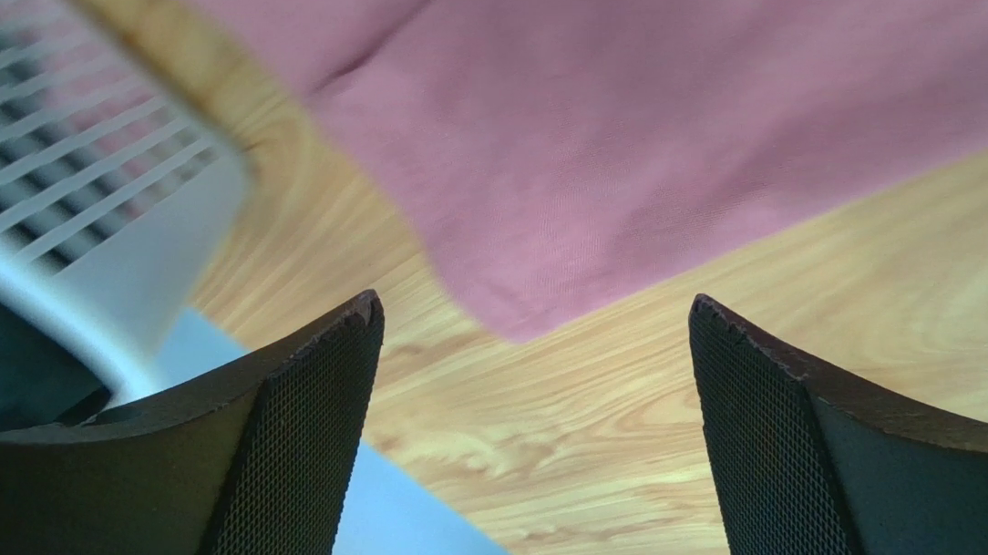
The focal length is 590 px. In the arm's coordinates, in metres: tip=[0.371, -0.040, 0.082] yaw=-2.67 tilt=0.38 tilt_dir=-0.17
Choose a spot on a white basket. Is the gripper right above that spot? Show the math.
White basket: pixel (97, 184)
Spot straight below the gripper: (600, 165)
Offset right in the image: about -0.144 m
Offset up in the image: about 0.007 m (measured parallel to the ground, though from here the point appears below the landing spot)
Image right, in the arm's axes = (cos(yaw), sin(yaw)) = (cos(-2.67), sin(-2.67)) = (-0.891, -0.454)
Image up, in the arm's axes = (-sin(yaw), cos(yaw)) = (0.454, -0.891)
Move = offset right * image right + offset up * image up = -0.144 * (-0.891, -0.454) + 0.007 * (0.454, -0.891) = (0.131, 0.059) m
Goal = tip + move = (0.371, -0.040) + (0.131, 0.059) = (0.502, 0.019) m
Distance to move = sqrt(0.131^2 + 0.059^2) = 0.144 m
Lined up (within 0.02 m)? 0.144 >= 0.02, so no
